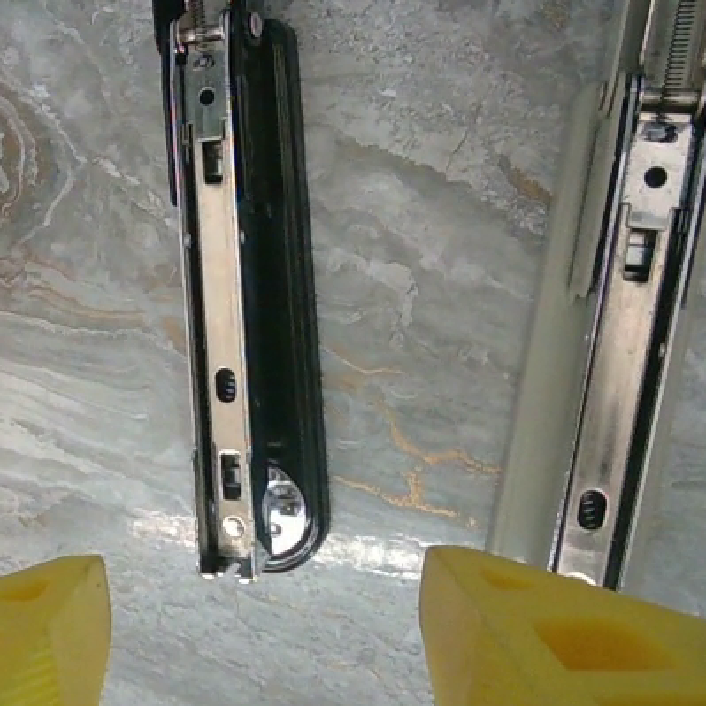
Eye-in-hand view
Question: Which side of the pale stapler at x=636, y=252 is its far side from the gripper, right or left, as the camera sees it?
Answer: right

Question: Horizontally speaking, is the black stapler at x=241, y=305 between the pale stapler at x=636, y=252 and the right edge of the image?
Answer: no

